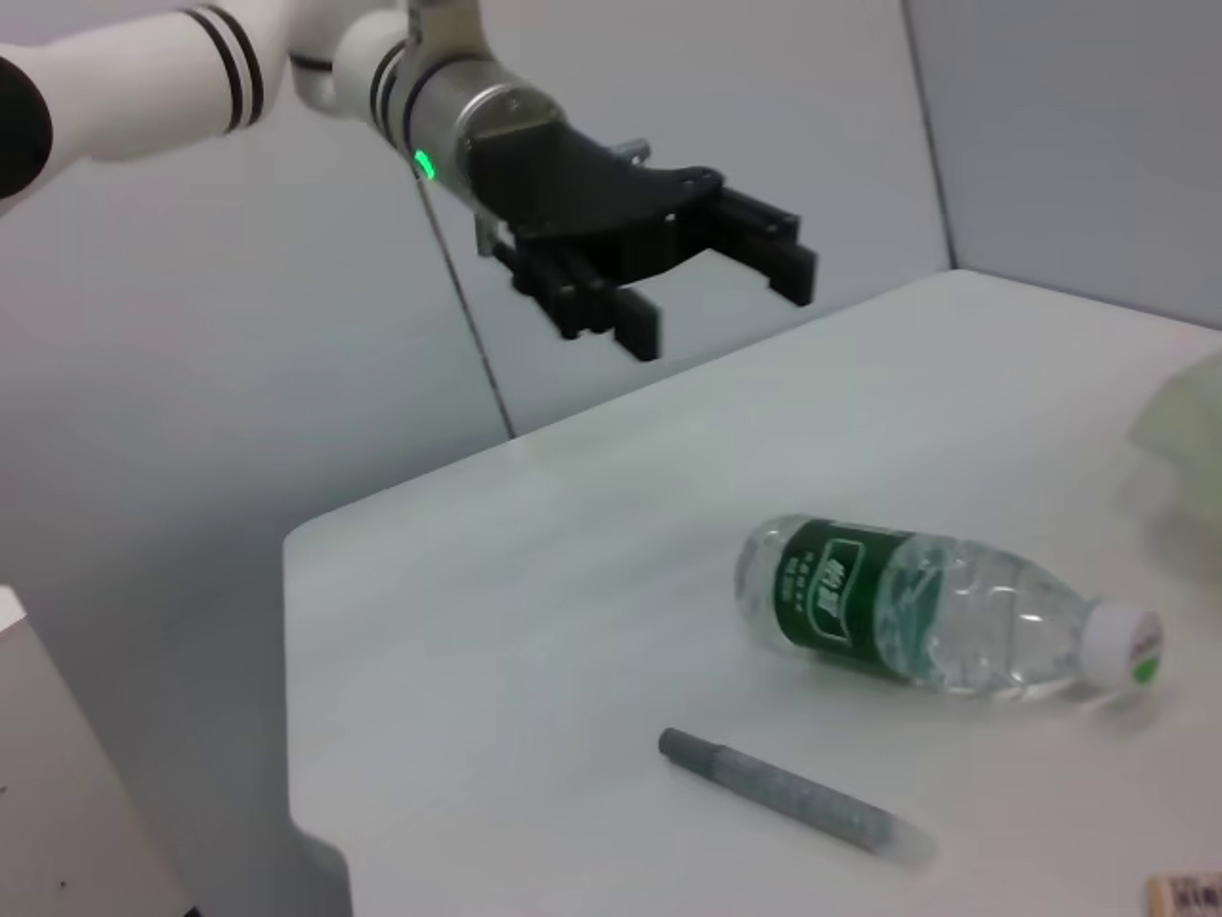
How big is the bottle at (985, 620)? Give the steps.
Real span ~ 17.9 cm
Endpoints: (736, 579), (1160, 650)
Apparent span = sqrt((1160 - 736)**2 + (650 - 579)**2) = 430 px
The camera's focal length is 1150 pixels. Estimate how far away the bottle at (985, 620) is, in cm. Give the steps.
Distance = focal length * real span / apparent span = 1150 * 17.9 / 430 = 47.9 cm
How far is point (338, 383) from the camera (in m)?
0.90
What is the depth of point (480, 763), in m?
0.53
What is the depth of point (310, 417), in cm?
89.8
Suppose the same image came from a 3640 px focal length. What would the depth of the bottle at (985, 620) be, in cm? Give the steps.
Distance = focal length * real span / apparent span = 3640 * 17.9 / 430 = 151.5 cm
